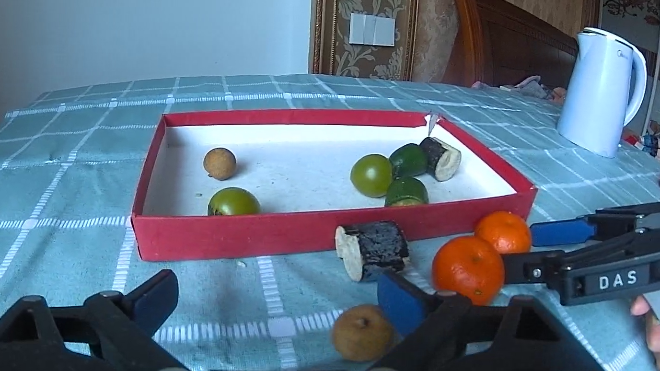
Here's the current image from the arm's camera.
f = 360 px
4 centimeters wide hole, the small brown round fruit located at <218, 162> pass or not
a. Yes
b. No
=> a.
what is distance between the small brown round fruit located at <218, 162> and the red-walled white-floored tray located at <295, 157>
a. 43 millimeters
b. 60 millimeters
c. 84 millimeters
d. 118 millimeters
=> c.
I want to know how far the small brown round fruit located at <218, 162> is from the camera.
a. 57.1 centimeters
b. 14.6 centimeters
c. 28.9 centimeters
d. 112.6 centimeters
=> c.
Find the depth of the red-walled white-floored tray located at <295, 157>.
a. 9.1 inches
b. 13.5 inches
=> b.
